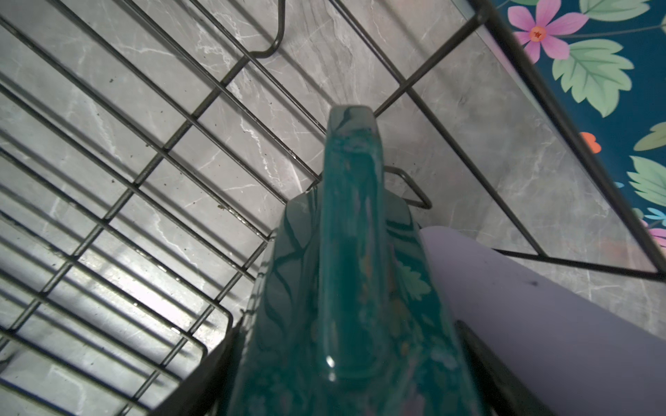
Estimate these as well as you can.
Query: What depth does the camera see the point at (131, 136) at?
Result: The distance from the camera to the point at (131, 136) comes out to 15.1 centimeters.
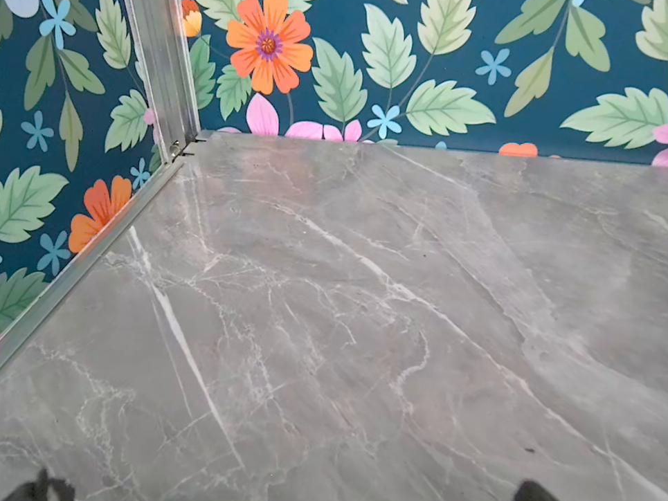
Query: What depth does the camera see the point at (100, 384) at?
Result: The distance from the camera to the point at (100, 384) comes out to 23.2 centimeters.
